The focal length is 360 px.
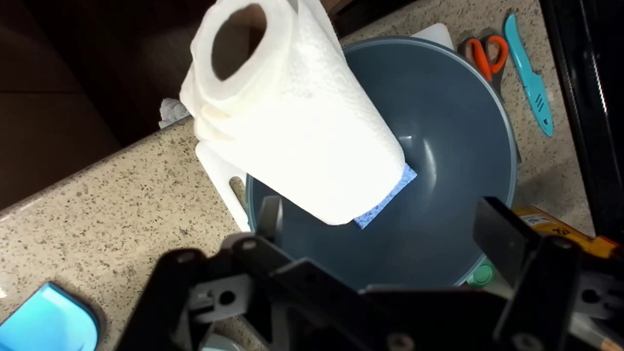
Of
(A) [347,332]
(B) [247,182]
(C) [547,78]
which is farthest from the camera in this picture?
(C) [547,78]

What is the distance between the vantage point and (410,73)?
15.22 inches

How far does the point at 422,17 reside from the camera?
1.543ft

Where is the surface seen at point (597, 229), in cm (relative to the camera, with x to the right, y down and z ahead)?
(49.4, 9.3, 62.4)

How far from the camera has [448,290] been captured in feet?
0.324

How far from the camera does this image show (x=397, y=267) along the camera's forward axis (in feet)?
1.458

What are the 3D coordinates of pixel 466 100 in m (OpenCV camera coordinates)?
(0.167, -0.083, 0.393)

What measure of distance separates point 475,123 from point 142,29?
1.091m

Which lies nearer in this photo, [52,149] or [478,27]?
[478,27]

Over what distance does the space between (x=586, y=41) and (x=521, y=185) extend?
218mm

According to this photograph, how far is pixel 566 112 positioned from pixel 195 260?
0.631 metres

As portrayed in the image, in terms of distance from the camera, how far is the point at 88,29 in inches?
42.54

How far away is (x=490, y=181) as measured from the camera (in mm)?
419

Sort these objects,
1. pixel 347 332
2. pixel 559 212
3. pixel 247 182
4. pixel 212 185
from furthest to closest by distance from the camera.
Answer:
pixel 559 212 → pixel 212 185 → pixel 247 182 → pixel 347 332

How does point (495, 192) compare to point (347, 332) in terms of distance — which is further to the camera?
point (495, 192)

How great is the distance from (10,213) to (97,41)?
0.876 meters

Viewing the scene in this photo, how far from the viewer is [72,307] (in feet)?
1.436

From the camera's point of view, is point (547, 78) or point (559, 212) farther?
point (559, 212)

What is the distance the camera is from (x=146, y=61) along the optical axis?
114.4 cm

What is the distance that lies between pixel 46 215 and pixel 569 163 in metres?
0.746

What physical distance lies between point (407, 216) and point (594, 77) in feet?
1.103

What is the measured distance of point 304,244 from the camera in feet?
1.396

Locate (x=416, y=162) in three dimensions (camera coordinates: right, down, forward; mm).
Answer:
(135, -19, 475)
